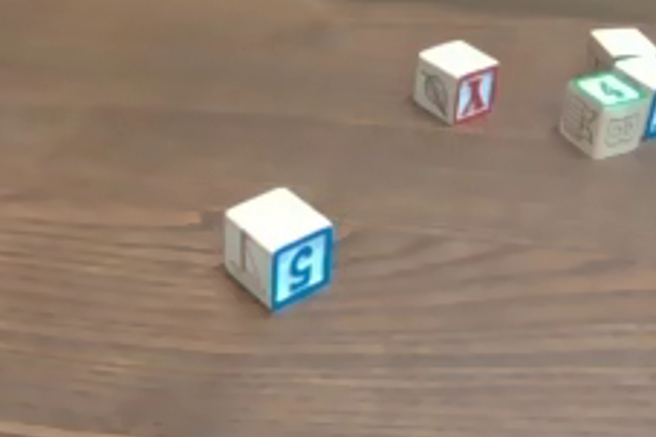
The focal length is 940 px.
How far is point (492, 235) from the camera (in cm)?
40.7
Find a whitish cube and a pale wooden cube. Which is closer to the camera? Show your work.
Whitish cube: pixel (602, 111), depth ≈ 45.3 cm
Pale wooden cube: pixel (275, 232), depth ≈ 35.1 cm
Depths: 35.1 < 45.3
Answer: pale wooden cube
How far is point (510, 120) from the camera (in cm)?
49.8
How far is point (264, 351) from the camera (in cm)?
33.9
